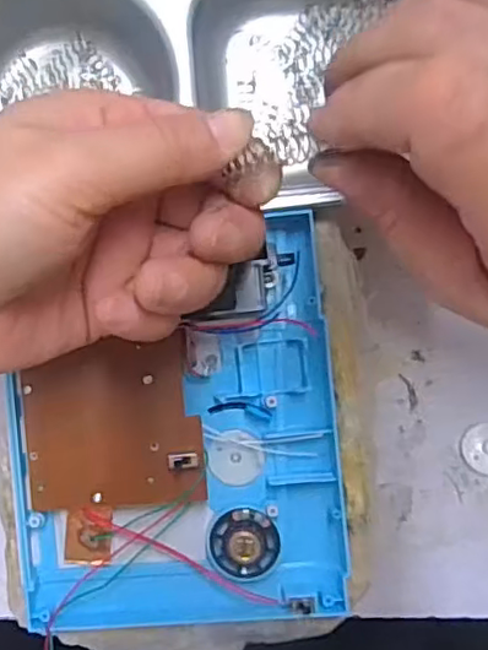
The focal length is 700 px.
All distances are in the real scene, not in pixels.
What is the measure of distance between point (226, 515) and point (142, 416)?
54mm

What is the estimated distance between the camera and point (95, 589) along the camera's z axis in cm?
28.5

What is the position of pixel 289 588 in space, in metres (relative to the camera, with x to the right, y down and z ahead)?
(0.017, 0.107, 0.290)

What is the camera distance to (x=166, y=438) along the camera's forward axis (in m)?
0.289

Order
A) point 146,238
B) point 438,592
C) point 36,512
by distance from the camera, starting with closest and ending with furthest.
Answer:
1. point 146,238
2. point 36,512
3. point 438,592

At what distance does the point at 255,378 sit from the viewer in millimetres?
302

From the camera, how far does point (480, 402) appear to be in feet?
1.110

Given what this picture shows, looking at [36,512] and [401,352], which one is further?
[401,352]

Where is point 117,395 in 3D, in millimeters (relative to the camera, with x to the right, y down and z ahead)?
(-54, 30, 287)

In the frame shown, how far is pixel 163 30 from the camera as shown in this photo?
0.965 ft

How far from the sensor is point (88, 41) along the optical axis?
320 millimetres

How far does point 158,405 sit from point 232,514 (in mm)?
54

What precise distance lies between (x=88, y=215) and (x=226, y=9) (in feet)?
0.542

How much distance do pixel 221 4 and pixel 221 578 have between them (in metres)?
0.243

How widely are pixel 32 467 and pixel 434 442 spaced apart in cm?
18.1

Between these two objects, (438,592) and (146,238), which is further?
(438,592)

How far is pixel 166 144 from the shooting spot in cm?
19.2

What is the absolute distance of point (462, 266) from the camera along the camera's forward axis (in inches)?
8.00

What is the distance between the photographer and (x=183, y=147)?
19.4 centimetres

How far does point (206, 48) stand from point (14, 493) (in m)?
0.207

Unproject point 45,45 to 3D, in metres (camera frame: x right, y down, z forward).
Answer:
(-0.092, -0.128, 0.317)

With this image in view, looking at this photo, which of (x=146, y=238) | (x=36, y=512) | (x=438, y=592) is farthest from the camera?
(x=438, y=592)
